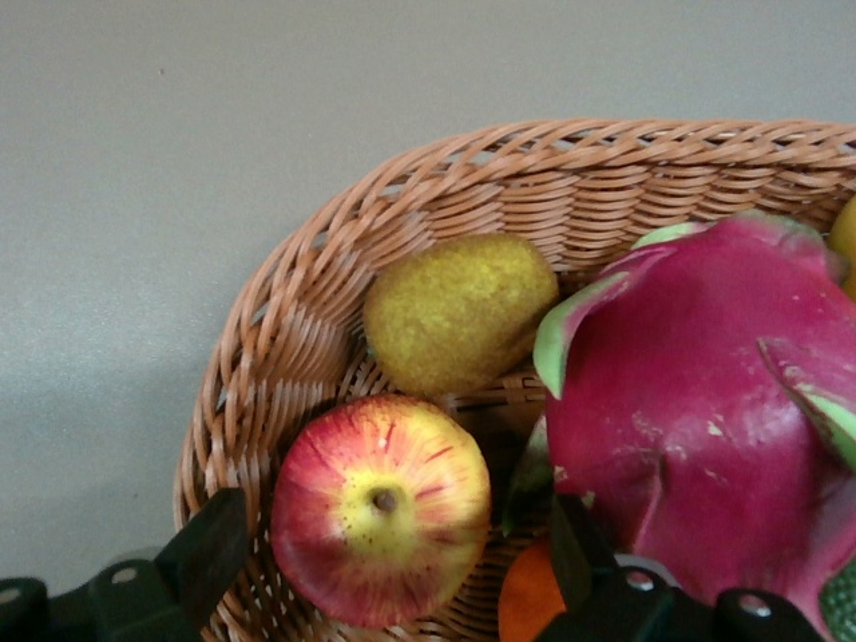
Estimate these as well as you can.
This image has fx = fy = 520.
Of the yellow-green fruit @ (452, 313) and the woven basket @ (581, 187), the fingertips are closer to the yellow-green fruit.
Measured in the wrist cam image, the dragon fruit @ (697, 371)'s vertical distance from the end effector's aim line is 5.4 centimeters up.
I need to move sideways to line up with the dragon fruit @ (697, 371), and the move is 7.6 centimeters to the right.
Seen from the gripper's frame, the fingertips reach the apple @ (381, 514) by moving 0.5 centimeters to the left, 0.4 centimeters up and 0.3 centimeters back.
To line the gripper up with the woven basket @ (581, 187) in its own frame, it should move 6.2 centimeters to the right and 10.9 centimeters up.
